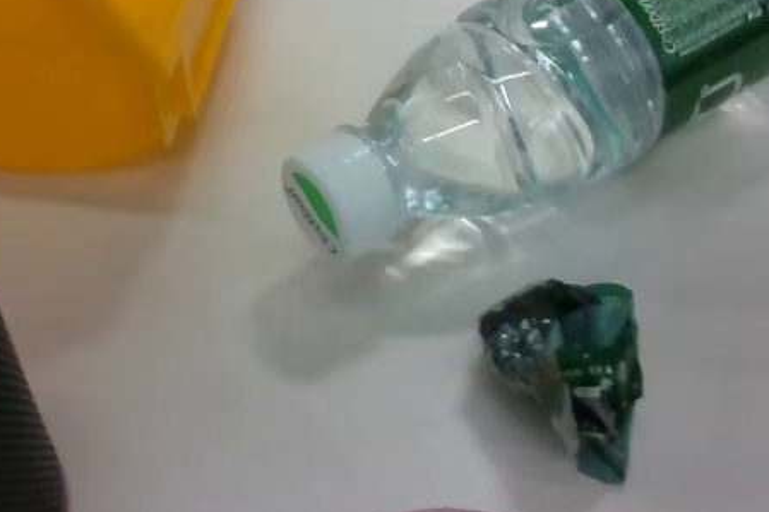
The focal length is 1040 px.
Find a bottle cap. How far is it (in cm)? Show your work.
Pixel: (338, 184)
Edge pixels: (316, 145), (372, 247)
Apparent span = sqrt((372 - 316)**2 + (247 - 145)**2) = 116 px
Actual span ~ 3.0 cm
Depth = focal length * actual span / apparent span = 1040 * 3.0 / 116 = 26.9 cm
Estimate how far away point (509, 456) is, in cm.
25.1
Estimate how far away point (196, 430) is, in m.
0.263
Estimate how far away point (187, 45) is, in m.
0.297
